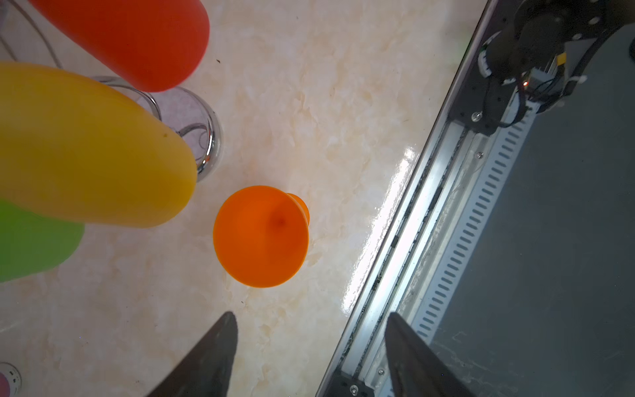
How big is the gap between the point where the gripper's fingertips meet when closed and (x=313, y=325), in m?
0.301

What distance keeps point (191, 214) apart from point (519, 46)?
1.568ft

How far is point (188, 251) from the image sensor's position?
0.364m

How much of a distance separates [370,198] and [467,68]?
233mm

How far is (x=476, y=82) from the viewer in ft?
1.074

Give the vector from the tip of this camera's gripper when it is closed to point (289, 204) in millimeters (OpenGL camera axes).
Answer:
(-17, 46, -108)

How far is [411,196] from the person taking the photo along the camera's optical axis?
348 mm

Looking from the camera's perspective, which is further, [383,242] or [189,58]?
[383,242]

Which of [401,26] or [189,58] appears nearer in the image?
[189,58]

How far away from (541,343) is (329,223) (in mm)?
372

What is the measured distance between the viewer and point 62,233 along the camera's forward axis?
0.580 ft

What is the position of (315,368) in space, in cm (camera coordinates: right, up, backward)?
(1.1, -25.8, -36.2)

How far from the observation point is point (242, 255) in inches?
8.13

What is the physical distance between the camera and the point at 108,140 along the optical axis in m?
0.114

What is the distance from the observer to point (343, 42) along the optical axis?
34.3cm

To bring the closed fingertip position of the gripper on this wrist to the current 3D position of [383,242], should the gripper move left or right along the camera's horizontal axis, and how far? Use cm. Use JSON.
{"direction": "right", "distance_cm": 11.9}

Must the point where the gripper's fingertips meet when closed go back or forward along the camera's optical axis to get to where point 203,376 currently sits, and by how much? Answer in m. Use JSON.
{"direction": "back", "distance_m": 0.027}

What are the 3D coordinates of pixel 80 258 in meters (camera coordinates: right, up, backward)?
(-0.384, -0.094, -0.371)

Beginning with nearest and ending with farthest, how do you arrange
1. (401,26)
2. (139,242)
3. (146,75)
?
(146,75) → (401,26) → (139,242)

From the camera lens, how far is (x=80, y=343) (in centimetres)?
37.6

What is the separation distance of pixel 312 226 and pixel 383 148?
0.160 m

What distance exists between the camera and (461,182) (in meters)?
0.342

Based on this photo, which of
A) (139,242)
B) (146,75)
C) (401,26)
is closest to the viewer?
(146,75)

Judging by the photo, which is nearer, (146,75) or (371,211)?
(146,75)

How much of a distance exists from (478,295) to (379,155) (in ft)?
0.840

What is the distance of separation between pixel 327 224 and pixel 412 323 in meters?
0.200

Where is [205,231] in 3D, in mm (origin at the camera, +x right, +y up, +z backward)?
(-168, -49, -361)
